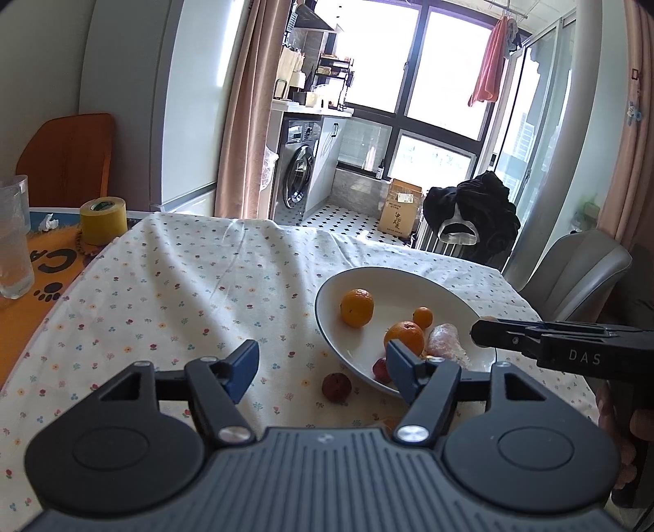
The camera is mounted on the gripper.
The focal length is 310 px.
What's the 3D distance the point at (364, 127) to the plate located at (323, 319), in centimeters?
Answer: 275.2
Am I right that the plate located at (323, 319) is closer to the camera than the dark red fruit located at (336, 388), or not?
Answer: No
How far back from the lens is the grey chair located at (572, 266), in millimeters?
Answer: 932
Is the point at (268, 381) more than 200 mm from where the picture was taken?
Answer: Yes
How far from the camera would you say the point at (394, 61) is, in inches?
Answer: 88.4
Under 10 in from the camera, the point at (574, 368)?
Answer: Yes
